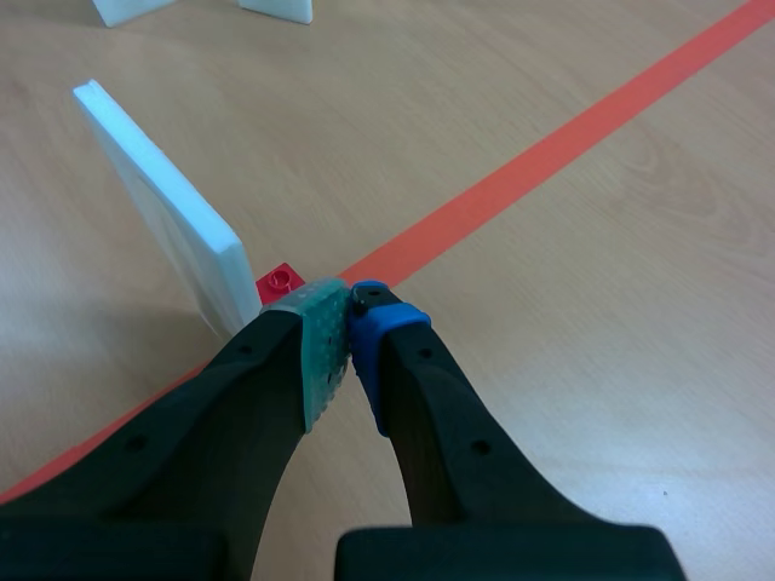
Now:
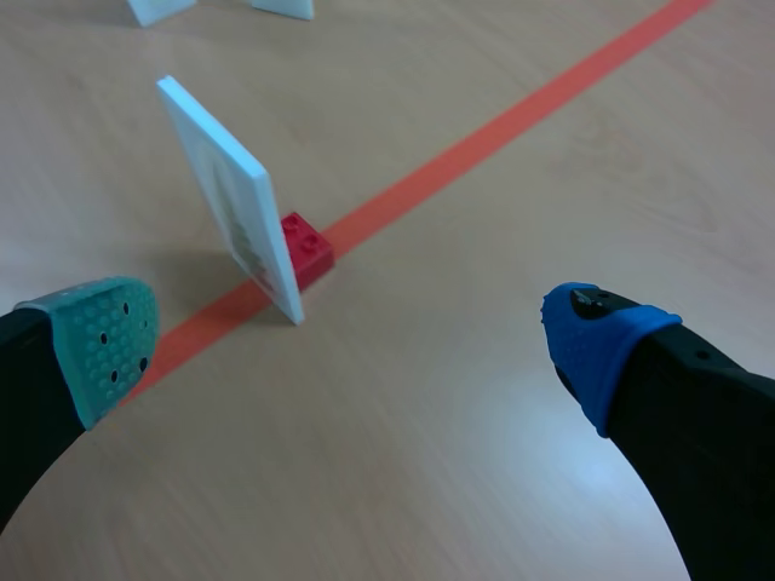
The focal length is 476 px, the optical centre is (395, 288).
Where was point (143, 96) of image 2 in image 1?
hidden
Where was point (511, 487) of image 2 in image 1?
out of view
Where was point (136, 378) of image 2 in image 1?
on the gripper
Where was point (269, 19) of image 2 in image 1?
[260, 22]
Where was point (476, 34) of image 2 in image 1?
[506, 44]
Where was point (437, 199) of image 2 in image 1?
[466, 245]
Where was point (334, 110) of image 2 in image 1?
[337, 131]
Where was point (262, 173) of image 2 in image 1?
[228, 242]
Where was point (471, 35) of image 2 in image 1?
[500, 46]
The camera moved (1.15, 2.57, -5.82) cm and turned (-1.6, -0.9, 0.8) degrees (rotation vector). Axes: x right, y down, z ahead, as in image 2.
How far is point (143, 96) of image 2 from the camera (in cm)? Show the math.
In image 1: hidden, so can't triangulate
Estimated depth ≈ 31.8 cm
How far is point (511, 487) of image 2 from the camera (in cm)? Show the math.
In image 1: out of view, so can't triangulate
Estimated depth ≈ 21.3 cm
